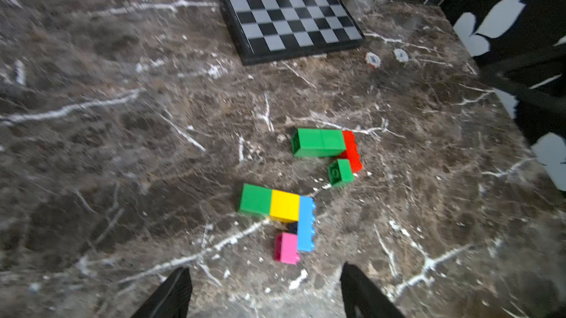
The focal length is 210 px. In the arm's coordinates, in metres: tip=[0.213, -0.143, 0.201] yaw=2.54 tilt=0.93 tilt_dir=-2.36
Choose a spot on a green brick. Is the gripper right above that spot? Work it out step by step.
Green brick: pixel (256, 196)
Where the gripper would land: (226, 265)
Offset right in the image ≈ 0.031 m
Offset up in the image ≈ 0.076 m
Image right, in the arm's axes = (cos(yaw), sin(yaw)) = (cos(2.54), sin(2.54)) = (-0.824, 0.566)
Image up, in the arm's axes = (-sin(yaw), cos(yaw)) = (-0.566, -0.824)
Move = offset right * image right + offset up * image up = 0.031 * (-0.824, 0.566) + 0.076 * (-0.566, -0.824) = (-0.069, -0.045) m
New position = tip + move = (0.213, -0.143) + (-0.069, -0.045) = (0.144, -0.188) m
Length of the move = sqrt((-0.069)^2 + (-0.045)^2) = 0.082 m
Lined up (within 0.02 m)? 0.082 >= 0.02, so no
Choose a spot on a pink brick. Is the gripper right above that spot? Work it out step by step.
Pink brick: pixel (285, 243)
Where the gripper would land: (226, 265)
Offset right in the image ≈ 0.068 m
Offset up in the image ≈ 0.023 m
Image right, in the arm's axes = (cos(yaw), sin(yaw)) = (cos(2.54), sin(2.54)) = (-0.824, 0.566)
Image up, in the arm's axes = (-sin(yaw), cos(yaw)) = (-0.566, -0.824)
Move = offset right * image right + offset up * image up = 0.068 * (-0.824, 0.566) + 0.023 * (-0.566, -0.824) = (-0.069, 0.020) m
New position = tip + move = (0.213, -0.143) + (-0.069, 0.020) = (0.144, -0.123) m
Length of the move = sqrt((-0.069)^2 + 0.020^2) = 0.072 m
Lined up (within 0.02 m)? 0.072 >= 0.02, so no
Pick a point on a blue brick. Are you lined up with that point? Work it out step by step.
Blue brick: pixel (307, 204)
Where the gripper would land: (226, 265)
Offset right in the image ≈ 0.099 m
Offset up in the image ≈ 0.069 m
Image right, in the arm's axes = (cos(yaw), sin(yaw)) = (cos(2.54), sin(2.54)) = (-0.824, 0.566)
Image up, in the arm's axes = (-sin(yaw), cos(yaw)) = (-0.566, -0.824)
Move = offset right * image right + offset up * image up = 0.099 * (-0.824, 0.566) + 0.069 * (-0.566, -0.824) = (-0.121, -0.001) m
New position = tip + move = (0.213, -0.143) + (-0.121, -0.001) = (0.092, -0.144) m
Length of the move = sqrt((-0.121)^2 + (-0.001)^2) = 0.121 m
Lined up (within 0.02 m)? 0.121 >= 0.02, so no
